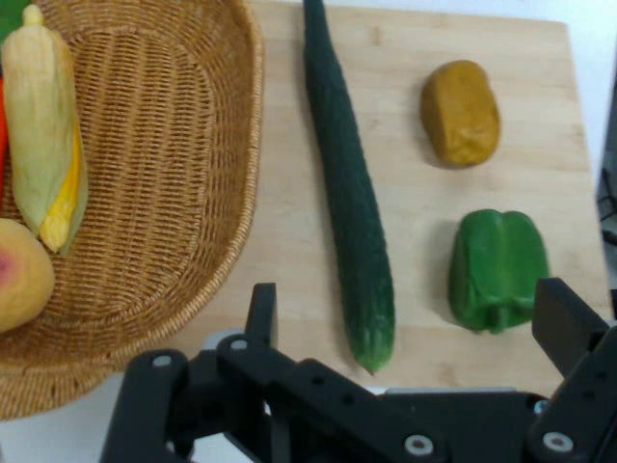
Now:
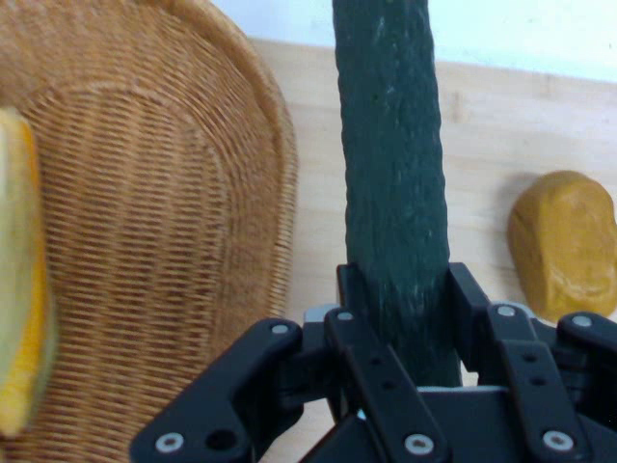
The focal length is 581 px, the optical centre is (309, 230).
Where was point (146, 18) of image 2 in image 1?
out of view
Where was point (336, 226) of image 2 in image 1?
[295, 116]
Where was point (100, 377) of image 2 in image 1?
[122, 220]
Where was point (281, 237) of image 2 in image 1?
[253, 88]
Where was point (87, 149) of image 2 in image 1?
[107, 70]
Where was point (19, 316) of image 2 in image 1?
[66, 161]
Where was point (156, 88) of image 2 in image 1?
[157, 28]
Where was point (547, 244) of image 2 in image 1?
[443, 103]
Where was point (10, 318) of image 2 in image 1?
[59, 161]
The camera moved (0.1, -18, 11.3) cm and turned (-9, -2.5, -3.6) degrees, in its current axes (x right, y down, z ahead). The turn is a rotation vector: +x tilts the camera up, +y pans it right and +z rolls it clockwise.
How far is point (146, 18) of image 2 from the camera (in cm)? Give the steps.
Same point in image 1: out of view, so can't triangulate
Depth ≈ 36.9 cm
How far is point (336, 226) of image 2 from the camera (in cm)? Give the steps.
Same point in image 1: (295, 116)
Lens distortion: small
Without the rotation = (295, 116) rotated by (9, 2.5, 3.6) degrees = (331, 18)
Disparity in y = 18 - 226 = -208 px
Pixels from centre = 18 - 230 = -212 px
Depth = (focal length · move down - pixels from centre · move ahead) / disparity = (581 · (-18) - (-212) · 11.3) / (-208) = (-10458 - (-2395.6)) / (-208) = -8062.4 / (-208) = 38.8 cm
